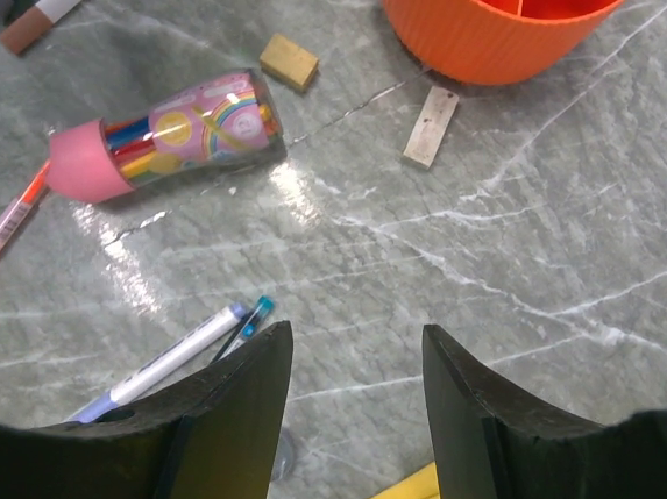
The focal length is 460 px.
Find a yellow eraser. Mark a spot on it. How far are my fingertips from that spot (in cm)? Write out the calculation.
Where the fingertips would meet: pixel (354, 333), depth: about 14.9 cm
Yellow eraser: pixel (290, 62), depth: about 29.2 cm
Forward = object depth - fingertip depth = 29.2 - 14.9 = 14.3 cm
Right of the fingertips: about -4.6 cm
Down from the fingertips: about -15.6 cm
Distance = sqrt(forward^2 + right^2 + down^2) = sqrt(14.3^2 + (-4.6)^2 + (-15.6)^2) = 21.7 cm
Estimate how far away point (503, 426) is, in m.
0.07
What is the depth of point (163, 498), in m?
0.06
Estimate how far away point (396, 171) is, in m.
0.31
